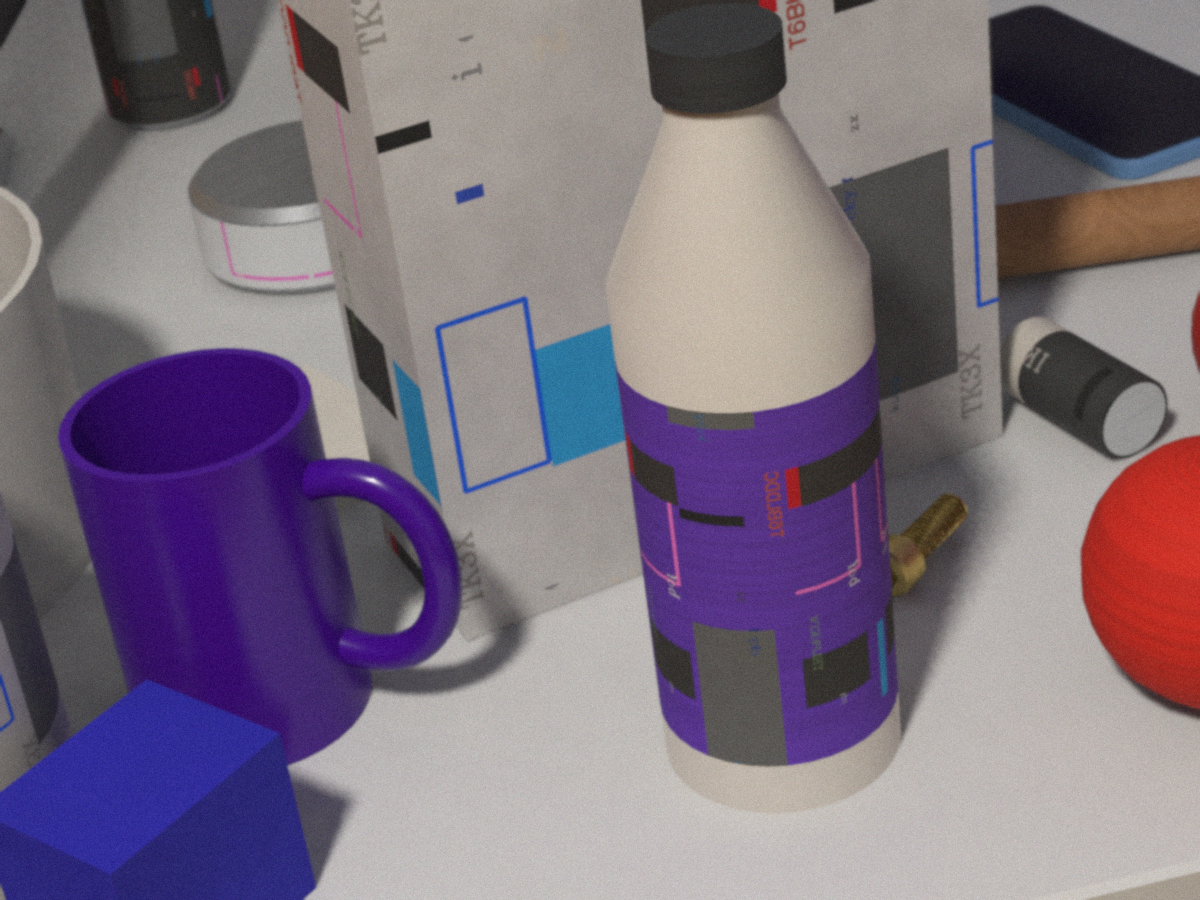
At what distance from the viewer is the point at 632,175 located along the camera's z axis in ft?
2.070

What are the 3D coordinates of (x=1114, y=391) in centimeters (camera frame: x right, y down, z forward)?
(15.0, -1.7, 70.0)

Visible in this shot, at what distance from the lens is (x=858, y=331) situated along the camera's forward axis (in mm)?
541

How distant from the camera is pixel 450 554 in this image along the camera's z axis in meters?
0.608

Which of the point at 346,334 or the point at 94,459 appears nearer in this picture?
the point at 94,459

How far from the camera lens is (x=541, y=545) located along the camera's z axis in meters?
0.670

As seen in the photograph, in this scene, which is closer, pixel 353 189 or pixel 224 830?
pixel 224 830

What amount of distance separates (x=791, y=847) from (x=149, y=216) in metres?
0.459

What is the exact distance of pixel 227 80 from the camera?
1.023 meters

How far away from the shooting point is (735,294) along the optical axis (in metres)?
0.524

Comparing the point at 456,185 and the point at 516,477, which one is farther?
the point at 516,477

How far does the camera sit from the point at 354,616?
25.39 inches

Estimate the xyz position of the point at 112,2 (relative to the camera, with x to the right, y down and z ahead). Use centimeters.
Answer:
(-19.9, -18.2, 97.8)

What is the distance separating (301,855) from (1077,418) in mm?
270

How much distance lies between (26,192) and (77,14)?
0.200 metres

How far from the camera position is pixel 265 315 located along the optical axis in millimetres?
857

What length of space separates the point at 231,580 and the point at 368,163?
11.0cm
